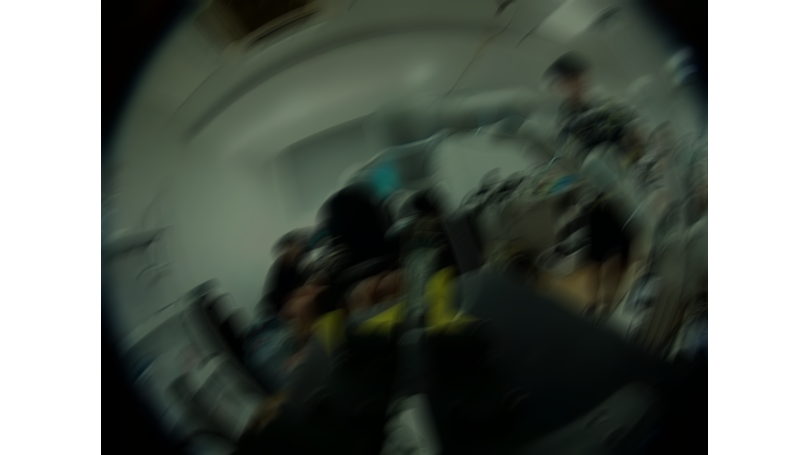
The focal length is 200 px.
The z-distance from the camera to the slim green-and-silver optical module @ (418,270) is 10 cm.
